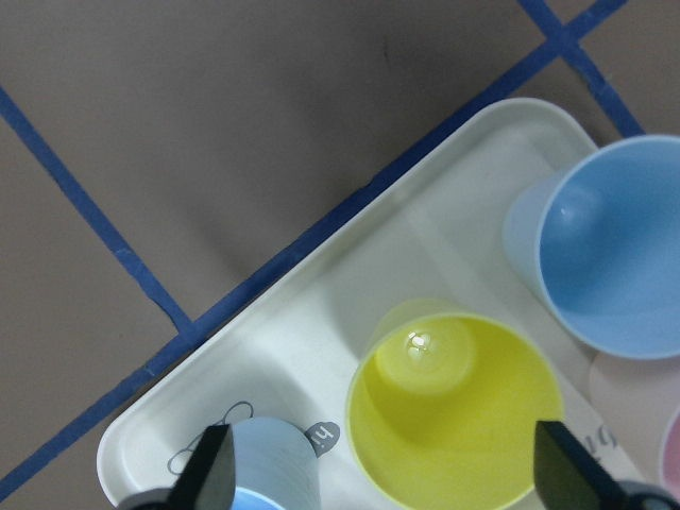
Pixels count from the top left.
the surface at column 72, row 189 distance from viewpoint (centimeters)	24.2
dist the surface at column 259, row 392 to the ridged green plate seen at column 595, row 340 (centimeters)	not in the image
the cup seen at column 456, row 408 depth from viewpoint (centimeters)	22.5
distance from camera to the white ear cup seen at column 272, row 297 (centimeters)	not in this picture
